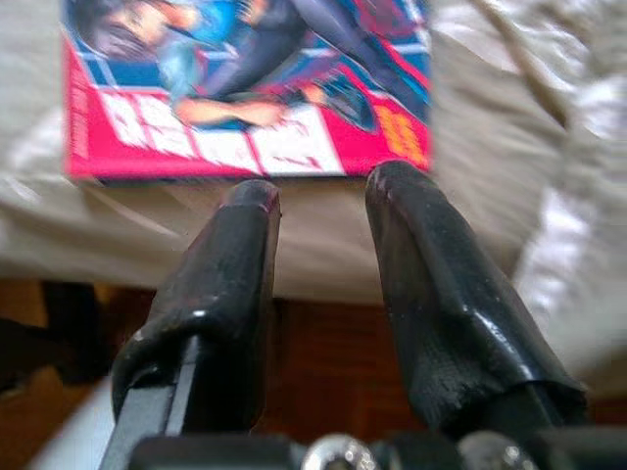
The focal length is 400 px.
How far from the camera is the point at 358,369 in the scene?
33.22 inches

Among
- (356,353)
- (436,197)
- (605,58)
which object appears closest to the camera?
(436,197)

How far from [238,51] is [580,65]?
0.643ft

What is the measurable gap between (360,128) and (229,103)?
0.079 m

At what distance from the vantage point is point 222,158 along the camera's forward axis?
229mm

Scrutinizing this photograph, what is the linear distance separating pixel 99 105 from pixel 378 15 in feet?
0.576

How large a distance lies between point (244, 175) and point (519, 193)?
0.167 metres

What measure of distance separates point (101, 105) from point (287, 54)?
0.377 feet

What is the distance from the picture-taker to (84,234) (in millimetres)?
250

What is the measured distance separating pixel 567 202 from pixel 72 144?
285mm

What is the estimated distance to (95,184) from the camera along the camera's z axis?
0.238 meters

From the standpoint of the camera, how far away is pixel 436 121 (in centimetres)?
23.6

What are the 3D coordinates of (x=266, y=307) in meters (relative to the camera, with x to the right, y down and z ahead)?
(-0.007, 0.013, 0.065)

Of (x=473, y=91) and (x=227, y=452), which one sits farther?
(x=473, y=91)

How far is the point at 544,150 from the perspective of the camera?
23.0 cm

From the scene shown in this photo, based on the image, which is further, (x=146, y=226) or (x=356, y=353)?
(x=356, y=353)

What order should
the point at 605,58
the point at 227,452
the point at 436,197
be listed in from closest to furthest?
the point at 227,452
the point at 436,197
the point at 605,58

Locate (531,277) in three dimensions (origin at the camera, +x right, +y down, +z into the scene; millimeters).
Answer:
(123, 26, 215)

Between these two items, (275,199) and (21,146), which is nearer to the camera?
(275,199)

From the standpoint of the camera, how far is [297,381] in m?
0.841

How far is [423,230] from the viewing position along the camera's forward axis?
0.065 metres

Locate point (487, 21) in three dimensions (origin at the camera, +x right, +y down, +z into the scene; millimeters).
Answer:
(108, -128, 234)

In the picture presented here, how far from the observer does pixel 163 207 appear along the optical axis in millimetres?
241
